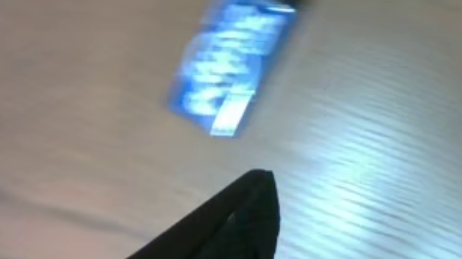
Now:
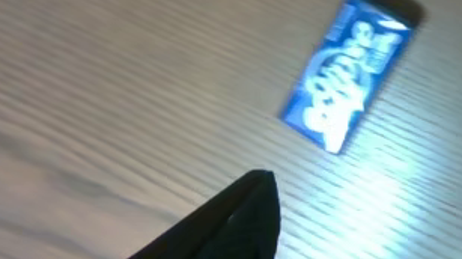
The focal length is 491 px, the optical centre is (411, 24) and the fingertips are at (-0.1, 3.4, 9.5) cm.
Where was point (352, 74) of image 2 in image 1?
[240, 57]
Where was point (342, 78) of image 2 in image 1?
[226, 61]
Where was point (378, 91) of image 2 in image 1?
[269, 73]
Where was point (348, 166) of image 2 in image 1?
[246, 150]
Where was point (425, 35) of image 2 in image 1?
[310, 16]
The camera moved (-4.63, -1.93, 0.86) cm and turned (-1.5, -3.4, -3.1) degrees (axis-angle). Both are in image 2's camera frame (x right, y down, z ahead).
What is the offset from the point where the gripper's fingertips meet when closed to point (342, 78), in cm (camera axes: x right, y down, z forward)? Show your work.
Match in image 1: (226, 61)
Lens distortion: small
Without the rotation = (226, 61) rotated by (1.5, 3.4, 3.1) degrees = (257, 38)
Shift in x = 257 - 342 = -85 px
Pixels from centre = 257 - 411 = -154 px
Depth = (focal length * move right - pixels from centre * move ahead) / shift = (491 * (-4.63) - (-154) * 0.86) / (-85) = (-2273.33 - (-132.44)) / (-85) = -2140.89 / (-85) = 25.2 cm
Right of the camera = (x - centre x) * depth / focal length = (342 - 411) * 25.2 / 491 = -3.5 cm
Down from the camera = (y - centre y) * depth / focal length = (78 - 24) * 25.2 / 491 = 2.8 cm
Offset = (right, down, depth) - fingertips = (-3.5, 2.8, 25.2) - (-0.1, 3.4, 9.5) = (-3.4, -0.6, 15.7) cm
Between the fingers? no
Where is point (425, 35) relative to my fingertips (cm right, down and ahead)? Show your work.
Match in image 1: (310, 16)
Lens distortion: small
Without the rotation = (310, 16) rotated by (1.5, 3.4, 3.1) degrees = (341, -1)
Shift in x = 341 - 425 = -84 px
Pixels from centre = 341 - 411 = -70 px
Depth = (focal length * move right - pixels from centre * move ahead) / shift = (491 * (-4.63) - (-70) * 0.86) / (-84) = (-2273.33 - (-60.2)) / (-84) = -2213.13 / (-84) = 26.3 cm
Right of the camera = (x - centre x) * depth / focal length = (425 - 411) * 26.3 / 491 = 0.7 cm
Down from the camera = (y - centre y) * depth / focal length = (35 - 24) * 26.3 / 491 = 0.6 cm
Offset = (right, down, depth) - fingertips = (0.7, 0.6, 26.3) - (-0.1, 3.4, 9.5) = (0.8, -2.8, 16.8) cm
Between the fingers? no
